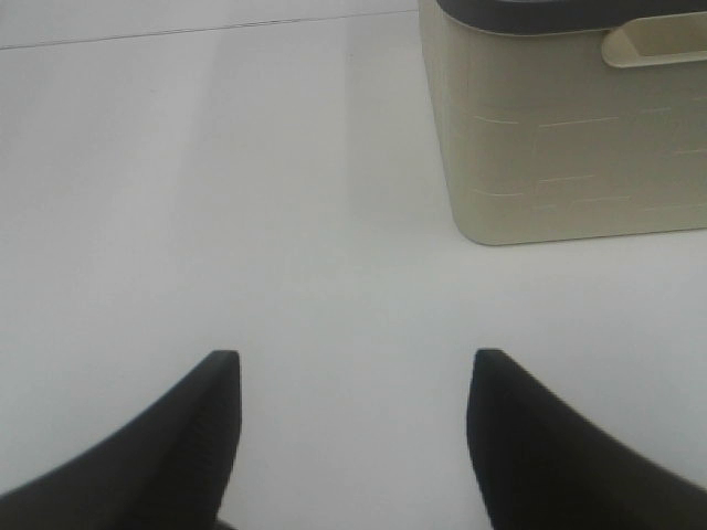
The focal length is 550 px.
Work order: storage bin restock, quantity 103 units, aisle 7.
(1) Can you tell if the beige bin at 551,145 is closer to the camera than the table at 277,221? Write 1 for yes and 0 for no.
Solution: 1
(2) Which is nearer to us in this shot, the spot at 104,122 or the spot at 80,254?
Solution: spot at 80,254
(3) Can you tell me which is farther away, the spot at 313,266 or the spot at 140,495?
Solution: spot at 313,266
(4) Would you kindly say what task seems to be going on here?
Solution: The gripper seems to be open above a white surface near a container, but the exact task isn't clear.
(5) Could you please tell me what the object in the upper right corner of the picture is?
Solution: A beige plastic bin
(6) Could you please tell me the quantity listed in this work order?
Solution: The quantity listed is 103 units.
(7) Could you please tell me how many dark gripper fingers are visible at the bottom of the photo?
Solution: There are two dark gripper fingers.
